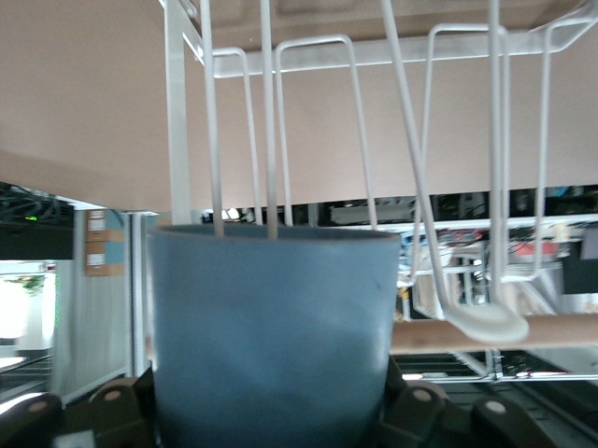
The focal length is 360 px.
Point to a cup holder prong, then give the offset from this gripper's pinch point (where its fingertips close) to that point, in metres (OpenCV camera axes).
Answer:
[251,120], offset (-0.035, -0.159, 0.163)

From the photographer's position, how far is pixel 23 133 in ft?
1.157

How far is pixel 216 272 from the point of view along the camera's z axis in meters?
0.084

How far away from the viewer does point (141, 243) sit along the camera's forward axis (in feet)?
2.845

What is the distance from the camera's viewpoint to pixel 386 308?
0.327 feet

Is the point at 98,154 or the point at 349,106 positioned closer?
the point at 349,106

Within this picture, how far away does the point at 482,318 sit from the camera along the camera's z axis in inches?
4.32

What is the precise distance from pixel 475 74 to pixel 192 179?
42.2 cm

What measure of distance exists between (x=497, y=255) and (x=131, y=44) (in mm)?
237

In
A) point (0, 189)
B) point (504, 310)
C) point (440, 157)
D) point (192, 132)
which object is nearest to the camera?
point (504, 310)

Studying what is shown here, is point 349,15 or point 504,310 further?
point 349,15

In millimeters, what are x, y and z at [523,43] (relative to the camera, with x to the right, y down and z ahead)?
(143, -119, 231)

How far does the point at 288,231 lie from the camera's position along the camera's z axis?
12.6 cm

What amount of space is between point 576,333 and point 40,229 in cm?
84.5

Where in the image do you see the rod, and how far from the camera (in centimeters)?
(561, 332), 14.1 centimeters

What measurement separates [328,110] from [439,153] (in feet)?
0.745

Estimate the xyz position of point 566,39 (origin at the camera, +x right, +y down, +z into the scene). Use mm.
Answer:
(161, -115, 219)

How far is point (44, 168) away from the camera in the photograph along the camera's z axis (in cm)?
46.9

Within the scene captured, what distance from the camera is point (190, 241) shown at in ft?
0.280
